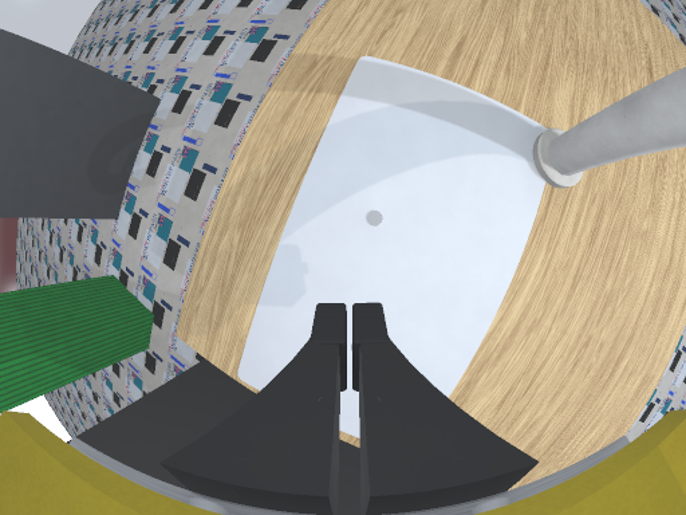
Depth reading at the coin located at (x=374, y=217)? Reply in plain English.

36.6 centimetres from the camera.

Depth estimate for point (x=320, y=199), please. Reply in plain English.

Estimated at 38.1 centimetres.

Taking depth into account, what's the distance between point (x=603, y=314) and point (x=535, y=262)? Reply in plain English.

Approximately 18.3 centimetres.

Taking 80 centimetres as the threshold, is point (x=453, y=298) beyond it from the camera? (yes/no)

No

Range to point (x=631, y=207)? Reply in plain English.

Point (x=631, y=207) sits about 27.9 centimetres away.

